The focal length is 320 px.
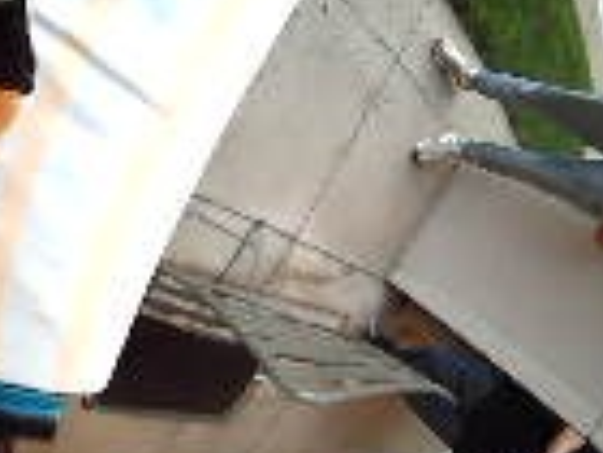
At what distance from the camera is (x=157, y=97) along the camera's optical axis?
16.7 cm

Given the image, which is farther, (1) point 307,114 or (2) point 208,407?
(1) point 307,114

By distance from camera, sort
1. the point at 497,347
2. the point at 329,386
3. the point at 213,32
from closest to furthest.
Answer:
the point at 213,32 < the point at 329,386 < the point at 497,347

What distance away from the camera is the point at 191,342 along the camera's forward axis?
60.6cm

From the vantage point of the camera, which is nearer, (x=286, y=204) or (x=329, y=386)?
(x=329, y=386)

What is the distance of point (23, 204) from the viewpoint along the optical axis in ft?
0.48

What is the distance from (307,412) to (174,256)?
145.0 centimetres

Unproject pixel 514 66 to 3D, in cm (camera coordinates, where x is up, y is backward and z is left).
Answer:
(92.2, -157.9, -125.2)

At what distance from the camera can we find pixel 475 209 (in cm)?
145.4

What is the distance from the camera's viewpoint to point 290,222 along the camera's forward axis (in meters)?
1.20

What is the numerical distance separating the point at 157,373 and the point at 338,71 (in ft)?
3.46

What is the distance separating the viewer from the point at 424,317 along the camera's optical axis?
68.35 inches

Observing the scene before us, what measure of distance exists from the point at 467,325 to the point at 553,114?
0.93m

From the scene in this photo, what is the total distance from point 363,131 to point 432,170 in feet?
1.71

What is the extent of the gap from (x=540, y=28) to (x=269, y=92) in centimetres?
193.9

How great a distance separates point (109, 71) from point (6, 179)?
3.30 inches

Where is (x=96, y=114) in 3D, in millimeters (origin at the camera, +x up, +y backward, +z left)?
(63, -152, 112)

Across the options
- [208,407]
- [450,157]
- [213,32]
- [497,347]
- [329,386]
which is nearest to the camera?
[213,32]

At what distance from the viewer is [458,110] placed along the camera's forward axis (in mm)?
1487

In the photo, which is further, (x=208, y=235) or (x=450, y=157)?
(x=450, y=157)

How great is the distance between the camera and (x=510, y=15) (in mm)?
1404

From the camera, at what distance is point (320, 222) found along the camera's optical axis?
128.3 centimetres

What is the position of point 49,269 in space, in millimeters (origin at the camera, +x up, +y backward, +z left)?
(-26, -166, 156)
